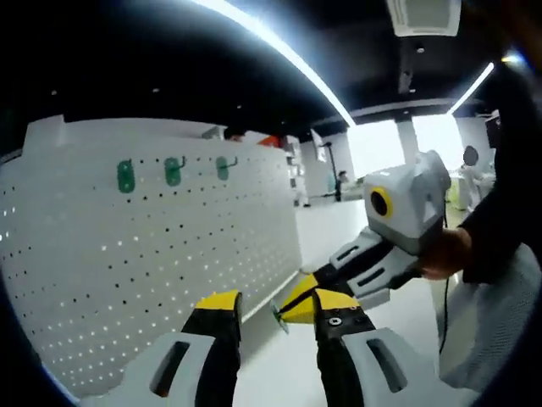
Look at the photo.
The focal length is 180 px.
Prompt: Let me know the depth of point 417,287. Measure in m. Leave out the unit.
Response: 0.276

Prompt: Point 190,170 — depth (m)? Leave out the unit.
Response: 0.267

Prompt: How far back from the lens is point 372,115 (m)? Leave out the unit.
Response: 4.087

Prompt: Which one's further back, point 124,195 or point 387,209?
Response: point 124,195

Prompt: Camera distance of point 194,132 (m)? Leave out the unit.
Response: 2.769

